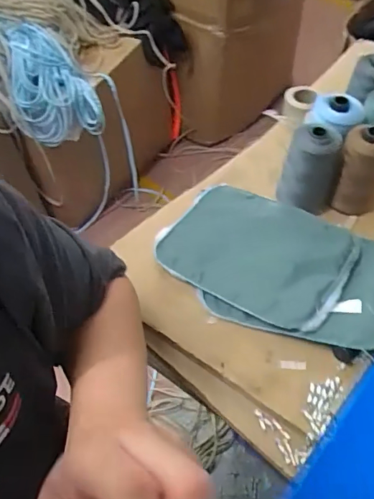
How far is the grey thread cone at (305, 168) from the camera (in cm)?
62.1
